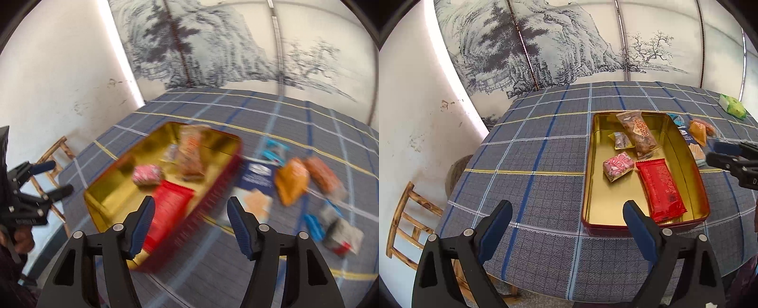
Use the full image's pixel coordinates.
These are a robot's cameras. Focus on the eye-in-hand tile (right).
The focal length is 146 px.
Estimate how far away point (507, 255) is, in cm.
17.9
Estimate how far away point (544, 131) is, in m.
0.38
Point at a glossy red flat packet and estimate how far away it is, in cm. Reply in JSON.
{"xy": [661, 187], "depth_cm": 18.8}
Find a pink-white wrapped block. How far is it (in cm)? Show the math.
Pixel: (617, 166)
Opposite edges: (612, 156), (623, 175)
Size in pixels = sqrt((623 - 612)^2 + (175 - 156)^2) = 22 px
True size: about 3.4 cm
Depth = focal length * true size / size in pixels = 146 * 3.4 / 22 = 22.6 cm
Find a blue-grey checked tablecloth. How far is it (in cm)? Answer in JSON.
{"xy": [526, 147], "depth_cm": 34.9}
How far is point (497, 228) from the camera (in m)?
0.08
